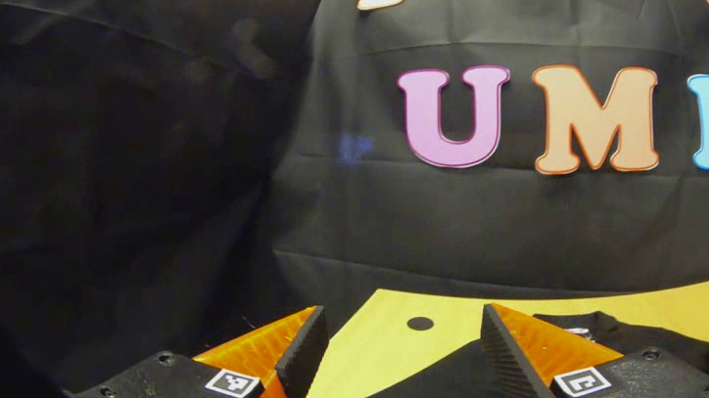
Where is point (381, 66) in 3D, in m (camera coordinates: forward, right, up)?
(0.805, 0.067, 0.428)

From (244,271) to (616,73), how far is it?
1103mm

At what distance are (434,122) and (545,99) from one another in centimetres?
29.3

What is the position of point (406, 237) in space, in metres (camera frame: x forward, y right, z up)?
(0.827, 0.139, -0.119)

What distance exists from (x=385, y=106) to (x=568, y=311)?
0.741 m

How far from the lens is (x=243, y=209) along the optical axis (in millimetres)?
766

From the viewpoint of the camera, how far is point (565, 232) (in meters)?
0.612

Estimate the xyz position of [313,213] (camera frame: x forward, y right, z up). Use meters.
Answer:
(0.920, -0.122, -0.051)

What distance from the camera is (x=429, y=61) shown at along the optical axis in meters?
0.729

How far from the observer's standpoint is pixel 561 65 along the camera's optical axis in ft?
1.781

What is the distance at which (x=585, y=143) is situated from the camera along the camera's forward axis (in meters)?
0.552

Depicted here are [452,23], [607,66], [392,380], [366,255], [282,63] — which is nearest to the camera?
[392,380]

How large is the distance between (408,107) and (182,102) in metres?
0.562

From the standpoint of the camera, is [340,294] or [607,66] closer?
[607,66]

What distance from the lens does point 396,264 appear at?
85.5 centimetres

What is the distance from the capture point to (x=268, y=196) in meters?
0.908

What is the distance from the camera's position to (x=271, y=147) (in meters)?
0.837

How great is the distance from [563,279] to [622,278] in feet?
0.558

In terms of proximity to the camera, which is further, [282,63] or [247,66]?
[282,63]

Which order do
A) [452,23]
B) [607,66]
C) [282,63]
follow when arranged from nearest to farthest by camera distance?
[607,66] → [452,23] → [282,63]

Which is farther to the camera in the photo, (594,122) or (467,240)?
(467,240)

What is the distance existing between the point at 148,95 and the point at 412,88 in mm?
641

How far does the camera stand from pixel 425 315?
0.566m
